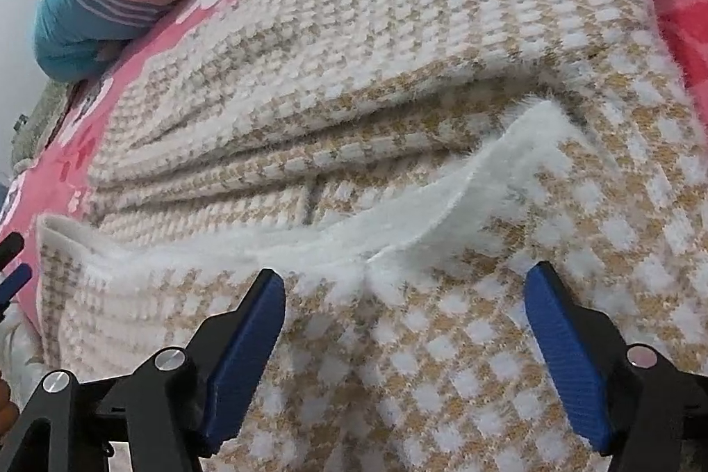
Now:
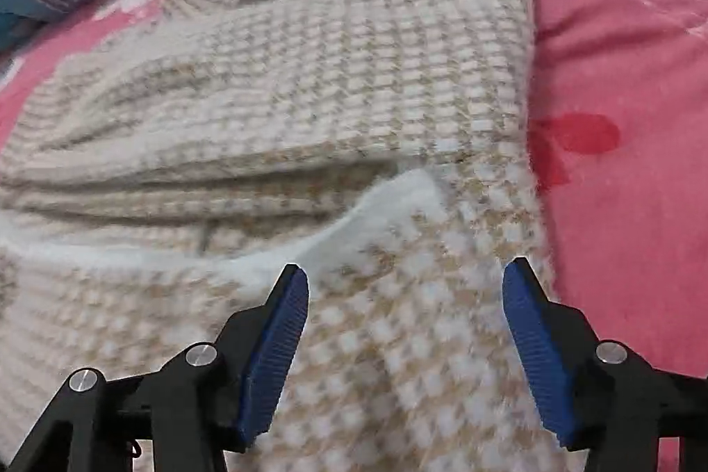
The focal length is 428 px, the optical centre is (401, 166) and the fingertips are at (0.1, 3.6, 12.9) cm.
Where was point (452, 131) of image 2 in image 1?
[577, 25]
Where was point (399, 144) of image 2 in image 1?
[520, 47]
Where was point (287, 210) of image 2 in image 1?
[402, 149]
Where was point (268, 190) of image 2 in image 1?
[377, 130]
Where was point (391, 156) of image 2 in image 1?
[512, 62]
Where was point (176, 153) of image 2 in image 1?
[270, 111]
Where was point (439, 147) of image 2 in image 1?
[566, 43]
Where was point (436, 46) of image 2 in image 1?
out of view
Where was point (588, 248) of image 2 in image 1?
out of view
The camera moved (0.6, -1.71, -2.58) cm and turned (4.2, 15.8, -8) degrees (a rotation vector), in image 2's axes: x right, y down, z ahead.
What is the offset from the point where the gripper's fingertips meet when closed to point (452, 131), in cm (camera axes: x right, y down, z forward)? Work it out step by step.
In image 1: (577, 25)
Lens distortion: too large to triangulate
Estimated depth ≈ 17.0 cm
Right of the camera = (x - centre x) · depth / focal length = (452 - 401) · 17.0 / 428 = 2.0 cm
Down from the camera = (y - centre y) · depth / focal length = (131 - 166) · 17.0 / 428 = -1.4 cm
Offset = (right, down, depth) - fingertips = (2.0, -1.4, 17.0) - (0.1, 3.6, 12.9) = (1.9, -5.0, 4.1) cm
Between the fingers? no
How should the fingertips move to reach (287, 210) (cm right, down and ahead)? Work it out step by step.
In image 1: (402, 149)
Lens distortion: small
With the camera's turn undone = (402, 149) rotated by (-4.2, -15.8, 8) degrees = (282, 172)
Parallax in y = 172 - 210 = -38 px
Pixels from centre = 172 - 166 = 6 px
Depth = (focal length · move down - pixels from centre · move ahead) / parallax = (428 · (-1.71) - 6 · (-2.58)) / (-38) = (-731.88 - (-15.48)) / (-38) = -716.4 / (-38) = 18.9 cm
Right of the camera ≈ -5.2 cm
Down from the camera ≈ 2.0 cm
Offset = (right, down, depth) - fingertips = (-5.2, 2.0, 18.9) - (0.1, 3.6, 12.9) = (-5.3, -1.6, 6.0) cm
Between the fingers? no
